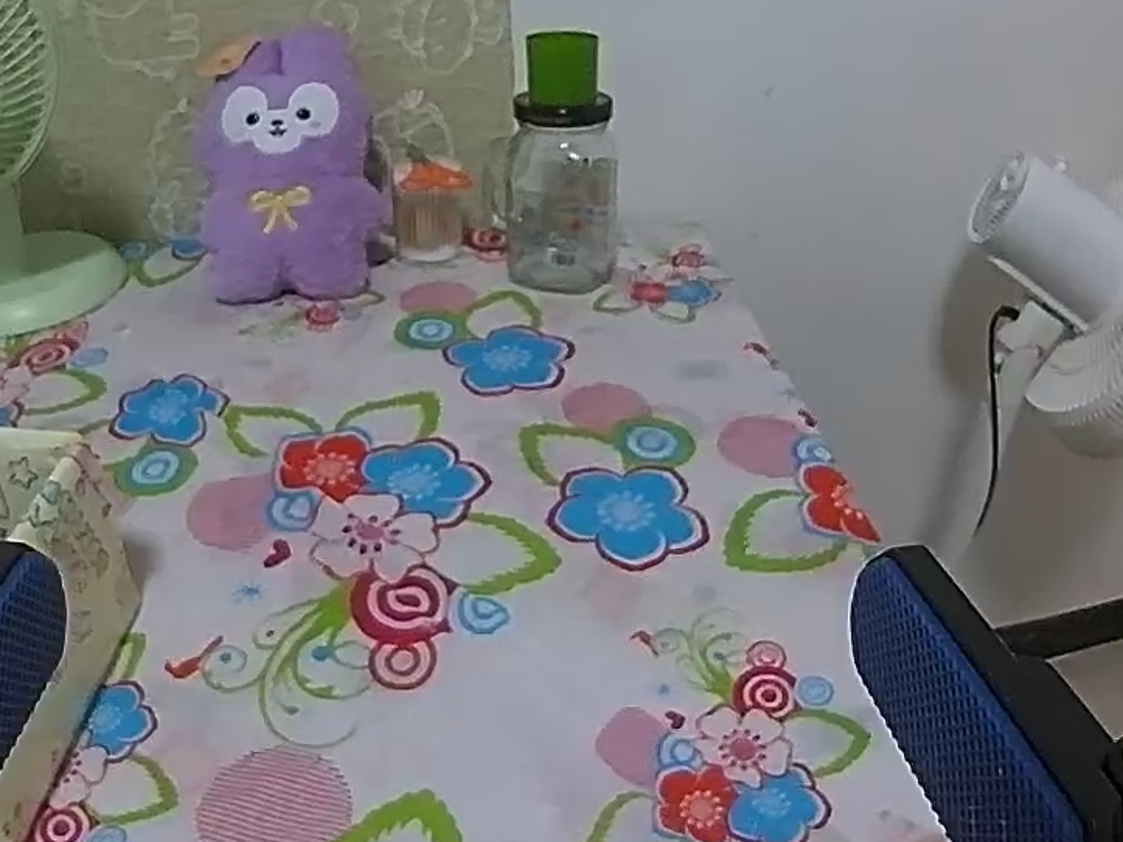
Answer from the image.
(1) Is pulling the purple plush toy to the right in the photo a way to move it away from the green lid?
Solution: No.
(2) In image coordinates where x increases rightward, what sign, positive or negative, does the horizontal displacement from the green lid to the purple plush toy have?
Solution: Negative.
